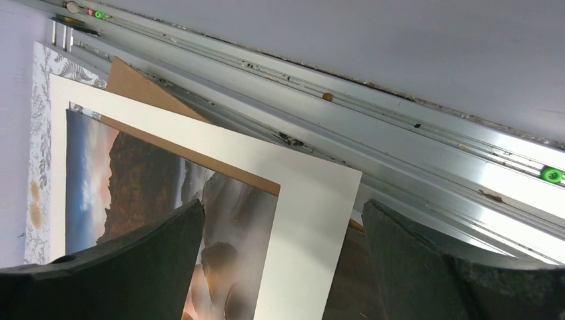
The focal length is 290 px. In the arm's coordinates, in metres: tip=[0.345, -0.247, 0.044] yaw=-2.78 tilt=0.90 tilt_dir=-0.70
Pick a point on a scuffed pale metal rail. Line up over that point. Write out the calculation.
Scuffed pale metal rail: pixel (450, 169)
Spot straight below the gripper: (315, 186)
Gap right in the picture ~ 0.072 m
Gap up in the picture ~ 0.009 m
Picture right, in the arm's axes = (cos(yaw), sin(yaw)) = (cos(-2.78), sin(-2.78)) = (-0.935, -0.354)
Picture up, in the arm's axes = (-sin(yaw), cos(yaw)) = (0.354, -0.935)
Move = gap right * picture right + gap up * picture up = 0.072 * (-0.935, -0.354) + 0.009 * (0.354, -0.935) = (-0.064, -0.034) m
Target = tip + move = (0.345, -0.247) + (-0.064, -0.034) = (0.281, -0.281) m
Length of the move = sqrt((-0.064)**2 + (-0.034)**2) = 0.072 m
Lined up before moving (within 0.02 m)? 0.072 >= 0.02, so no
